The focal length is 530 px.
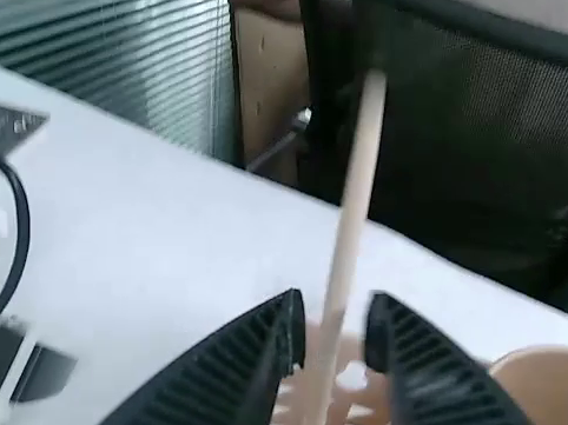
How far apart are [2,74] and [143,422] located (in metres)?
0.626

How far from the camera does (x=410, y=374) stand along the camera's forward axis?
0.097 m

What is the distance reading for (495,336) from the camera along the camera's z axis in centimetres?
40.6

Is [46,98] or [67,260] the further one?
[46,98]

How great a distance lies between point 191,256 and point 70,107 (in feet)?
0.820

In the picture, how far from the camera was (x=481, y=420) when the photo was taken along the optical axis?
85 millimetres

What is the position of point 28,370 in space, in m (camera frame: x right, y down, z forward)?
(-0.160, 0.099, 0.347)

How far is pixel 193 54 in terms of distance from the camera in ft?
3.734

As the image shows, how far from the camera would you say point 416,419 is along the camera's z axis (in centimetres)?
8.6

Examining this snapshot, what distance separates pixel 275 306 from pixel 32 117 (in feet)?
1.667

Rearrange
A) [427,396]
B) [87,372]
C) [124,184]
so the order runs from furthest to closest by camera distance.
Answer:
[124,184], [87,372], [427,396]

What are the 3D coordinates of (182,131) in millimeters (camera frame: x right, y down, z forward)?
(-226, -181, 1205)

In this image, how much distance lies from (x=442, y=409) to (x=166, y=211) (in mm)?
409

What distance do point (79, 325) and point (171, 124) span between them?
0.833 metres

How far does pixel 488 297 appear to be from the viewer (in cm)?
43.4

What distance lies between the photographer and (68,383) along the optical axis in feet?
1.151

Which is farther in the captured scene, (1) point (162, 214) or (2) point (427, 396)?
(1) point (162, 214)

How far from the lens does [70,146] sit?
52.8 cm

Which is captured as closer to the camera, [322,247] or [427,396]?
[427,396]

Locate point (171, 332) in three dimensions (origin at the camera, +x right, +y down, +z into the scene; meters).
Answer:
(-0.079, 0.085, 0.385)

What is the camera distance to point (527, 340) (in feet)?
1.326

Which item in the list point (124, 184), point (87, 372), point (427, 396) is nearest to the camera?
point (427, 396)

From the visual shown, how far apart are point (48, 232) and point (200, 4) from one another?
0.782 m
